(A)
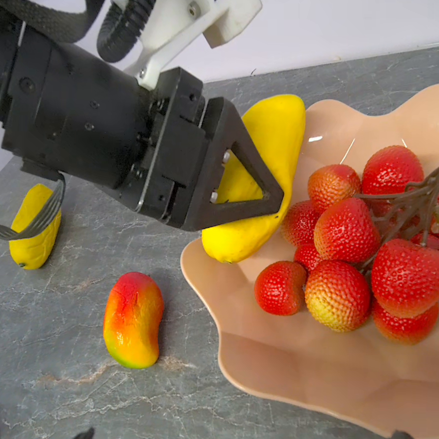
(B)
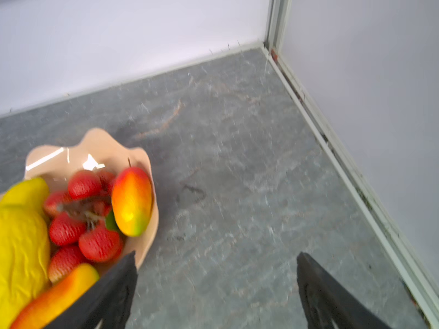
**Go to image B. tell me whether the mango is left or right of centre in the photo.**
left

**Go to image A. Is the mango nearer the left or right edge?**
left

